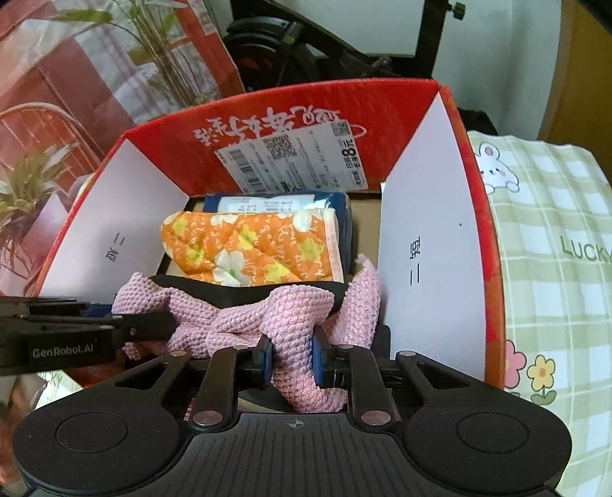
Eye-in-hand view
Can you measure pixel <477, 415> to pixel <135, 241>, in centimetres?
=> 30.0 cm
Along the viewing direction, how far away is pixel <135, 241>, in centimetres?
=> 26.0 cm
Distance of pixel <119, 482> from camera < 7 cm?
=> yep
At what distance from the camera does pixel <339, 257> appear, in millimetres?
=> 190 mm
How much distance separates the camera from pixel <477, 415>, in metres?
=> 0.050 m
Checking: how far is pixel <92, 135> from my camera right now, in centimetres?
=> 48.6 cm
